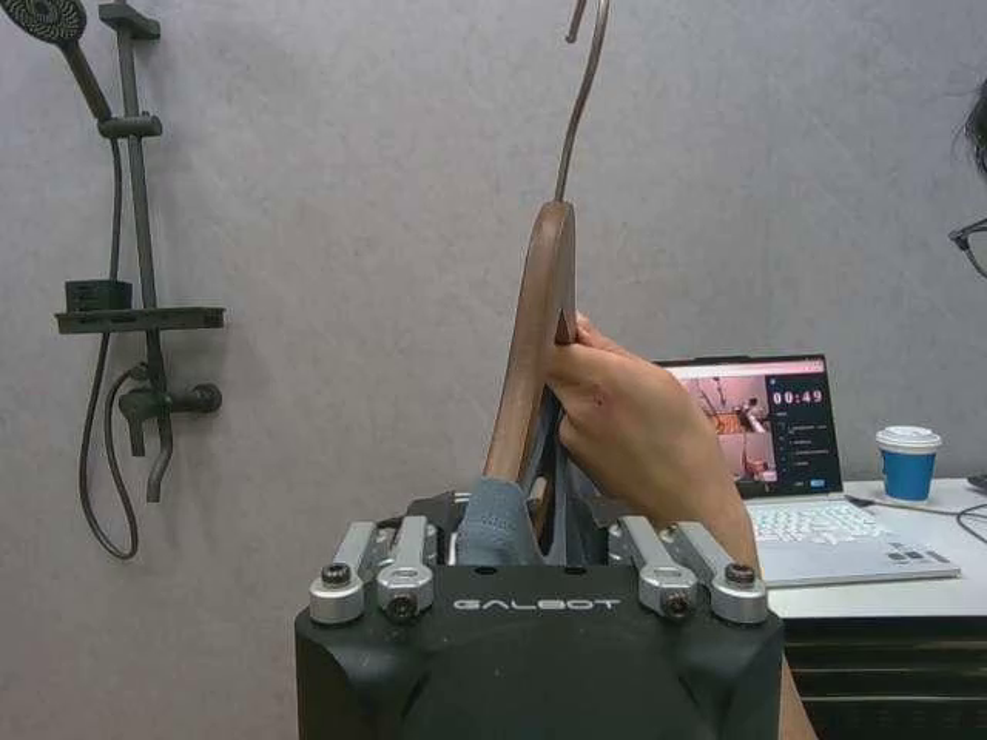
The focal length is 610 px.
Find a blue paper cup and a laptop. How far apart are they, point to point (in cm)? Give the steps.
Blue paper cup: at (906, 461), depth ≈ 97.6 cm
Laptop: at (761, 424), depth ≈ 98.2 cm
Gap across the image ≈ 24.3 cm
Depth gap = 98.2 - 97.6 = 0.6 cm
Distance = √(gap across the image² + depth gap²) = √(24.3² + 0.6²) = 24.3 cm
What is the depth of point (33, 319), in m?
1.252
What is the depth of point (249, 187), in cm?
119.2
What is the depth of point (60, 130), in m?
1.205
